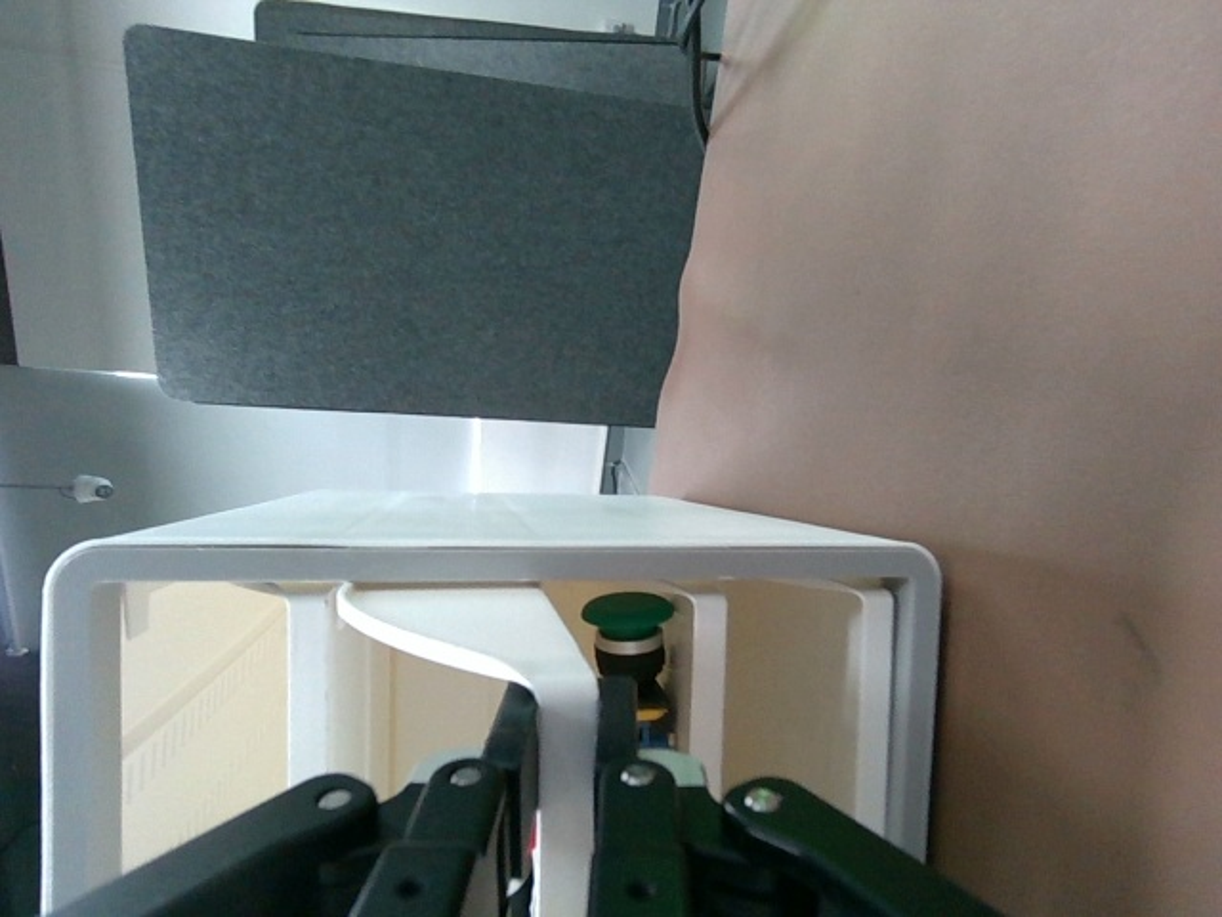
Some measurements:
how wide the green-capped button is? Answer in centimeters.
Around 2.0 centimeters, I'd say.

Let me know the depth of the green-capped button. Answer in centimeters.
Maybe 29.9 centimeters.

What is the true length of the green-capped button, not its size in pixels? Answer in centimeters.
3.6 centimeters.

